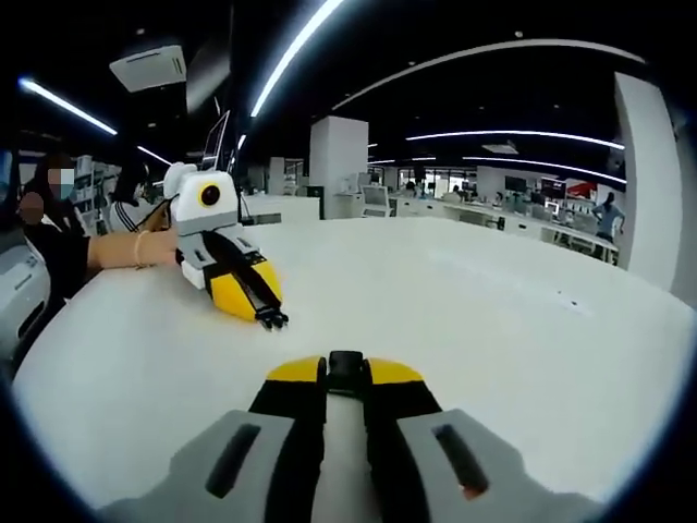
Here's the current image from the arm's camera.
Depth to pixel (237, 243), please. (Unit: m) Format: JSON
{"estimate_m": 0.220}

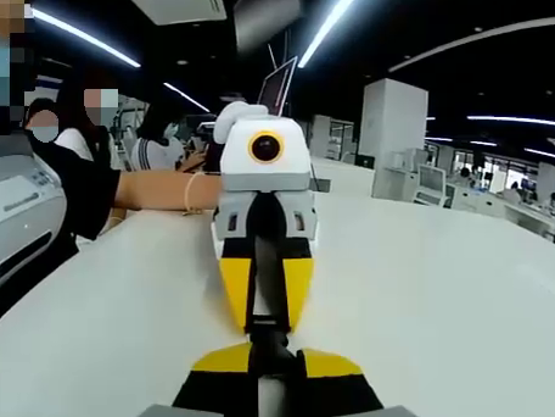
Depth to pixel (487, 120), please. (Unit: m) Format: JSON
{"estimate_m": 3.748}

